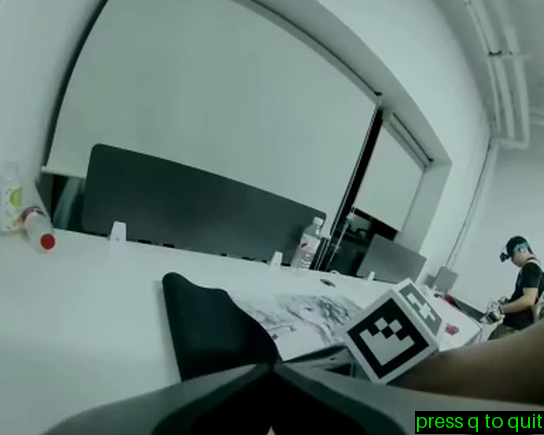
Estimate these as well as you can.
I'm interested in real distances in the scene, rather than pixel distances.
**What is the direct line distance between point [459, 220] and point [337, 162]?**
1.943 m.

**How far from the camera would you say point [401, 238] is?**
1.633 m.

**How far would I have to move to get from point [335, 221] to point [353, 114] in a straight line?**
0.567 m.

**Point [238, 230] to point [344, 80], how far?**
0.888 m.

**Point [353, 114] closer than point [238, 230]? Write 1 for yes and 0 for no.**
0

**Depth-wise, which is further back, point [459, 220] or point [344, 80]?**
Point [459, 220].

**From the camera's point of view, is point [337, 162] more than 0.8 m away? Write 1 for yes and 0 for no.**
1

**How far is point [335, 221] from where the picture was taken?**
1.156 m.

